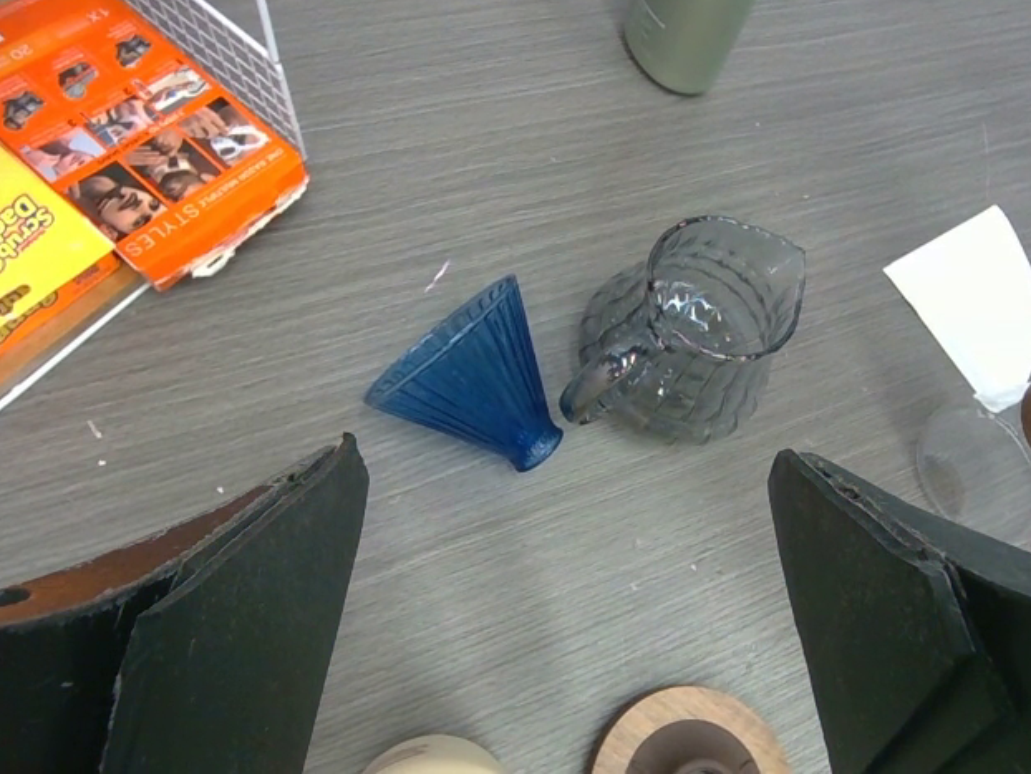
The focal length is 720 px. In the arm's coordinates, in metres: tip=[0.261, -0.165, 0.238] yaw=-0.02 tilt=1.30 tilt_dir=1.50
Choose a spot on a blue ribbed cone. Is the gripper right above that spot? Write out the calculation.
Blue ribbed cone: pixel (461, 385)
Going straight down, the gripper lands at: (486, 601)
Offset right in the image: about -0.022 m
Offset up in the image: about 0.087 m
Image right, in the arm's axes = (cos(yaw), sin(yaw)) = (cos(-0.02), sin(-0.02)) = (1.000, -0.020)
Image up, in the arm's axes = (-sin(yaw), cos(yaw)) = (0.020, 1.000)
Move = offset right * image right + offset up * image up = -0.022 * (1.000, -0.020) + 0.087 * (0.020, 1.000) = (-0.020, 0.087) m
Target = tip + move = (0.261, -0.165) + (-0.020, 0.087) = (0.241, -0.078) m
Distance to move = sqrt((-0.020)^2 + 0.087^2) = 0.089 m
Lined up (within 0.02 m)? 0.089 >= 0.02, so no
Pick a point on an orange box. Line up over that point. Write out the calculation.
Orange box: pixel (174, 168)
Going straight down, the gripper lands at: (486, 601)
Offset right in the image: about -0.174 m
Offset up in the image: about 0.203 m
Image right, in the arm's axes = (cos(yaw), sin(yaw)) = (cos(-0.02), sin(-0.02)) = (1.000, -0.020)
Image up, in the arm's axes = (-sin(yaw), cos(yaw)) = (0.020, 1.000)
Move = offset right * image right + offset up * image up = -0.174 * (1.000, -0.020) + 0.203 * (0.020, 1.000) = (-0.170, 0.206) m
Target = tip + move = (0.261, -0.165) + (-0.170, 0.206) = (0.091, 0.041) m
Distance to move = sqrt((-0.170)^2 + 0.206^2) = 0.267 m
Lined up to begin with (within 0.02 m)? 0.267 >= 0.02, so no
